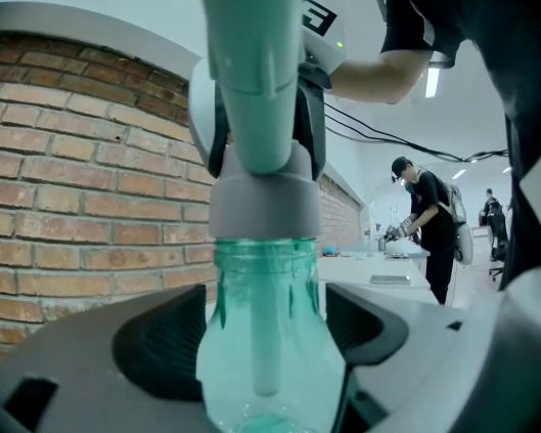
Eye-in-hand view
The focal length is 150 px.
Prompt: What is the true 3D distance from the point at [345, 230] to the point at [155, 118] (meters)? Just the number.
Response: 1.927

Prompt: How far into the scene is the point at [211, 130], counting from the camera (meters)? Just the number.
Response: 0.078

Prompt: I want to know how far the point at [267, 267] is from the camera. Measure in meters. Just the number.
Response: 0.066

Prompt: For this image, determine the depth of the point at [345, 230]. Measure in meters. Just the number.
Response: 1.753

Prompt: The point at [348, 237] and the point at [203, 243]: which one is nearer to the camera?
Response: point at [203, 243]

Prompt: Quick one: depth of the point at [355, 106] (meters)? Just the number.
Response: 2.227

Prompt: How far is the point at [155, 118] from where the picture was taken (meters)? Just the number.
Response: 0.321

